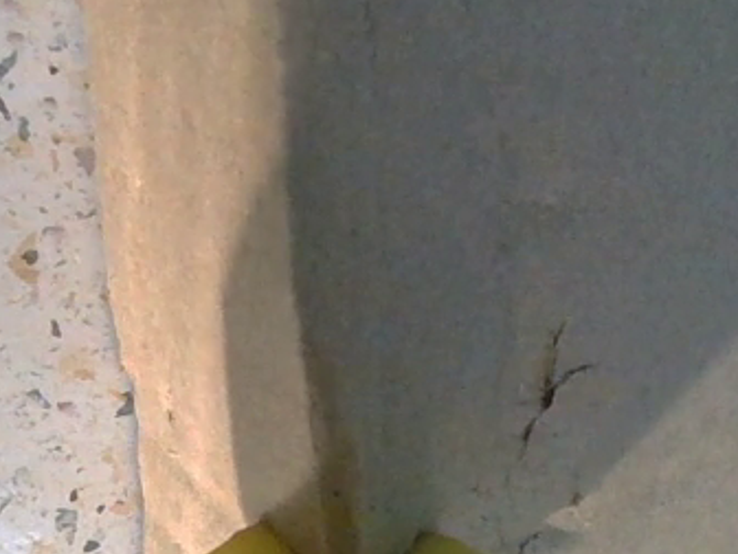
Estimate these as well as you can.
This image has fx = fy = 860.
I want the one farther from the camera, point (352, 300) or the paper box @ (646, 190).
Answer: paper box @ (646, 190)
I wonder if point (539, 18) is further away from the camera than point (115, 440). Yes or no?
Answer: no
Which one is more in the foreground, point (306, 93) or point (3, 502)?
Answer: point (306, 93)
Point (585, 453) — depth? (Unit: mm)
Answer: 107
